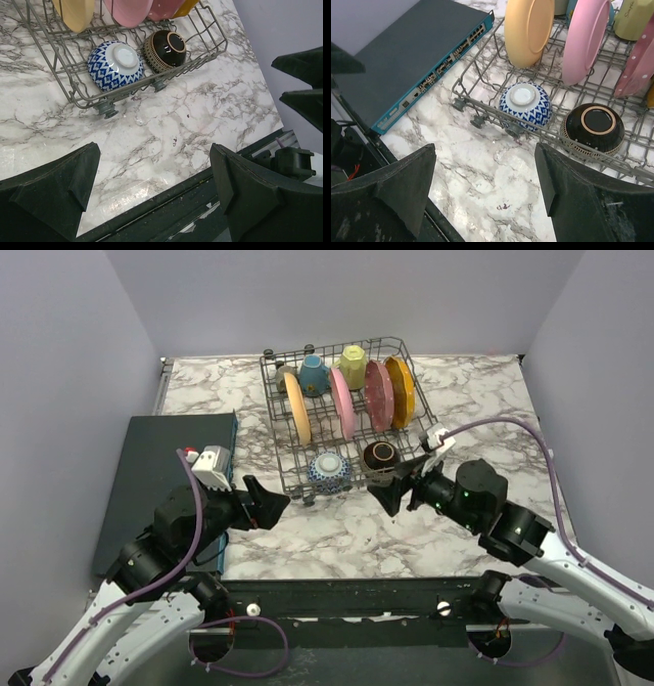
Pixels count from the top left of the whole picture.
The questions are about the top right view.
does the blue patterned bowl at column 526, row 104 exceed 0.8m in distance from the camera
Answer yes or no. no
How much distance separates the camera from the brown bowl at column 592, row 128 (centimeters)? 32.5
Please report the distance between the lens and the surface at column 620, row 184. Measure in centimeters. 7.2
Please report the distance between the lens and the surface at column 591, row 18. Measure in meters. 0.302
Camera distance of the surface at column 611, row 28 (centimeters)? 49.3
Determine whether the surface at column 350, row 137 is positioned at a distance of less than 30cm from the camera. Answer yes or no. no
